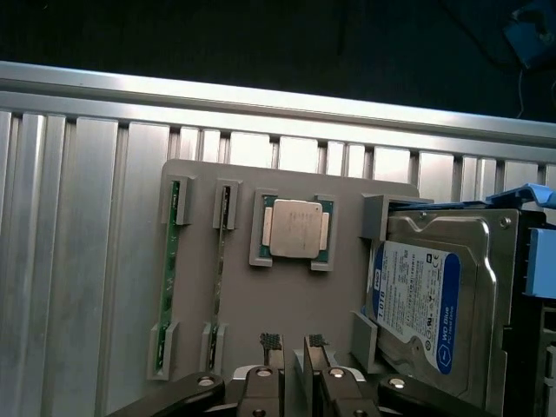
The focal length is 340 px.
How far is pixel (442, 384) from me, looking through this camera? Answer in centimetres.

Close to 16.4 cm.

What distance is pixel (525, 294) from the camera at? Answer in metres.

Somewhere near 0.128 m.

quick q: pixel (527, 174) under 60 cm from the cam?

yes

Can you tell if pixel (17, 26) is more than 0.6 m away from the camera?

yes

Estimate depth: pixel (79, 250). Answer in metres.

Its depth is about 0.263 m.

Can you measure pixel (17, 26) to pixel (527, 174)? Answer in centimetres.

139.7 cm or so.

